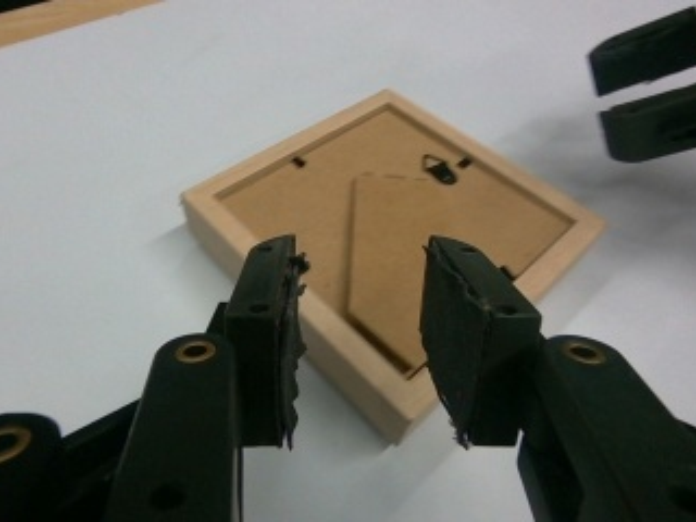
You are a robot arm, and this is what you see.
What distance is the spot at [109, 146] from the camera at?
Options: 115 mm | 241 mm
241 mm
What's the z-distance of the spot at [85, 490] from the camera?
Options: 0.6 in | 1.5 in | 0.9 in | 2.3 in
2.3 in
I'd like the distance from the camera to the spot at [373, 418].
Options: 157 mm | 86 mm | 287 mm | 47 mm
157 mm
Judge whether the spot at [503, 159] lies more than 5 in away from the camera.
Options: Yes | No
Yes
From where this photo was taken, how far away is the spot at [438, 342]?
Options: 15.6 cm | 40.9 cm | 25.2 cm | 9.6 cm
9.6 cm
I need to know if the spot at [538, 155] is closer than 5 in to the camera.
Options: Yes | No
No
